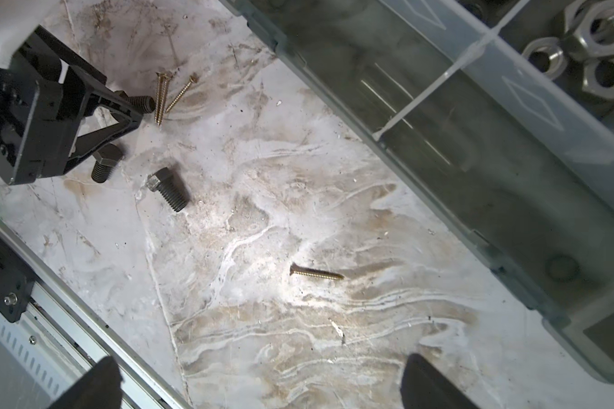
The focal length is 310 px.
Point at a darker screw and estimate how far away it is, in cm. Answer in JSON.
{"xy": [160, 181], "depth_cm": 24.8}
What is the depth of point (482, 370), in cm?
20.1
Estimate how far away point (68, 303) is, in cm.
33.5
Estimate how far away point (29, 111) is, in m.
0.16
